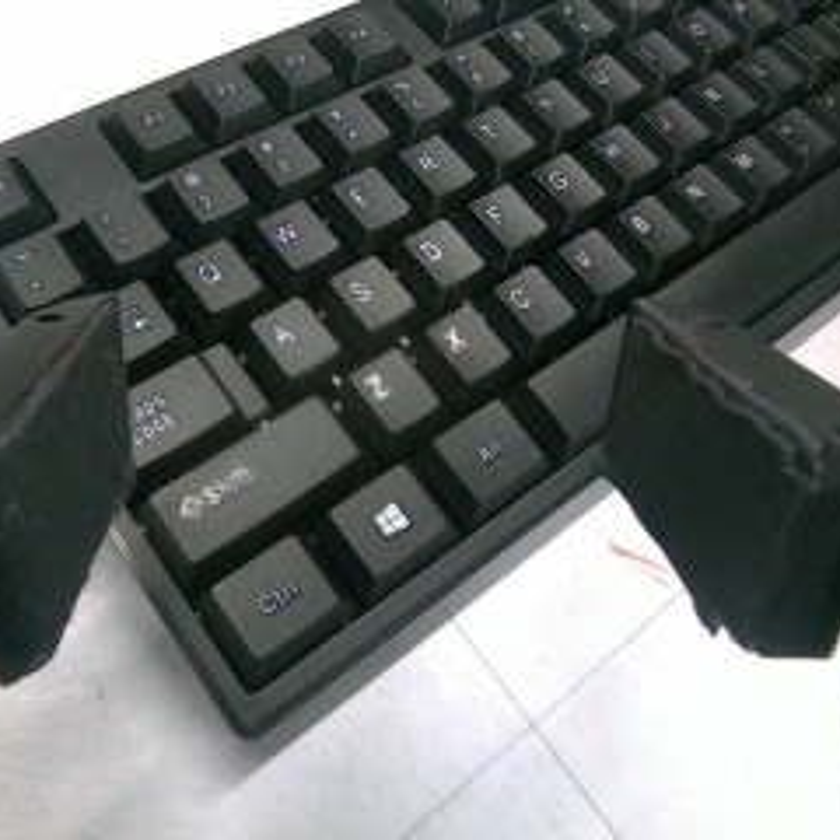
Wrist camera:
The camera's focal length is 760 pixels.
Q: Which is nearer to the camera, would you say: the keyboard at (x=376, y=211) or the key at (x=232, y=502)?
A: key
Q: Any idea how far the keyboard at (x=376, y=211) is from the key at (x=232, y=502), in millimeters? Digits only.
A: 70
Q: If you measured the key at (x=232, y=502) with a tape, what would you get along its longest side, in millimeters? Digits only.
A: 38
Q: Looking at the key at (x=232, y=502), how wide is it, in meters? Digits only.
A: 0.017
